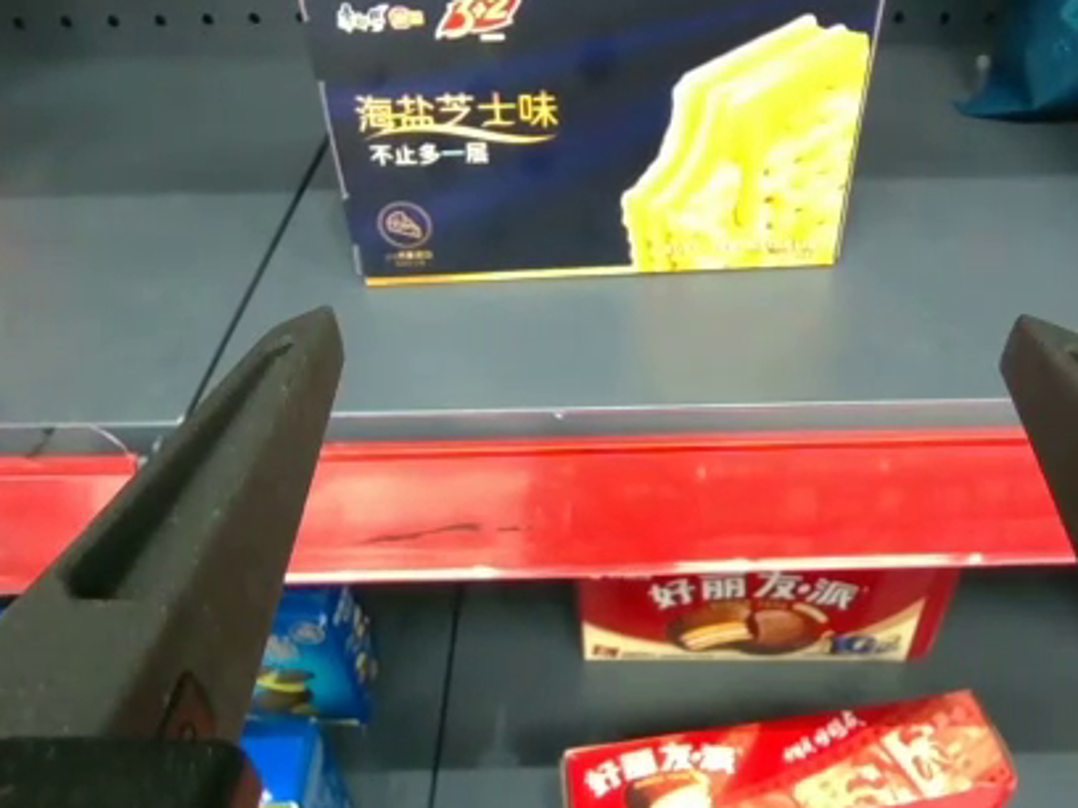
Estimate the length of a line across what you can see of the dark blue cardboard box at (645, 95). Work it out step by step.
Physical span ≈ 17.6 cm
Edges: (323, 106), (866, 88)
Span in pixels = √((866 − 323)² + (106 − 88)²) = 543 px
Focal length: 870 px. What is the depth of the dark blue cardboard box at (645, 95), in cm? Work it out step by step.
Distance = focal length × physical span ÷ span in pixels = 870 × 17.6 ÷ 543 = 28.2 cm
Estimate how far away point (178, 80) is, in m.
0.440
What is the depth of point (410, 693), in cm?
59.3
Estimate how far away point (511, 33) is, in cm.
26.5
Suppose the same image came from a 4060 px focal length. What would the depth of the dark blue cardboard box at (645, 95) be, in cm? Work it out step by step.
Distance = focal length × physical span ÷ span in pixels = 4060 × 17.6 ÷ 543 = 131.6 cm
